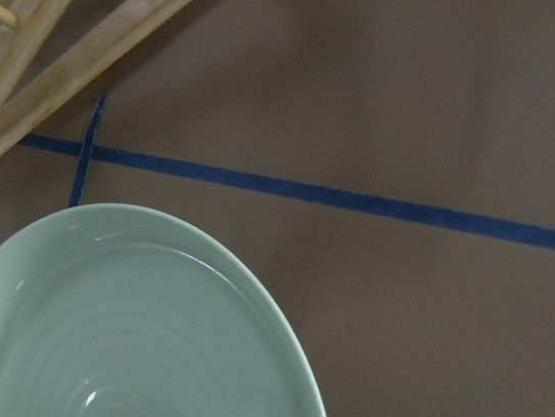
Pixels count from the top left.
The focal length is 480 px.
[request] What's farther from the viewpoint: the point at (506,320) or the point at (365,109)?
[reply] the point at (365,109)
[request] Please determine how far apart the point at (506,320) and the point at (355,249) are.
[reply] approx. 82 mm
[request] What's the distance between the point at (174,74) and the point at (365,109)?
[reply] approx. 130 mm
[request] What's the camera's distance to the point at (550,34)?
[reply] approx. 235 mm
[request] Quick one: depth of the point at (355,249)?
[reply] approx. 257 mm
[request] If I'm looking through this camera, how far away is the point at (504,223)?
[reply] approx. 231 mm
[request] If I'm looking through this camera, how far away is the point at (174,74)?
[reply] approx. 313 mm
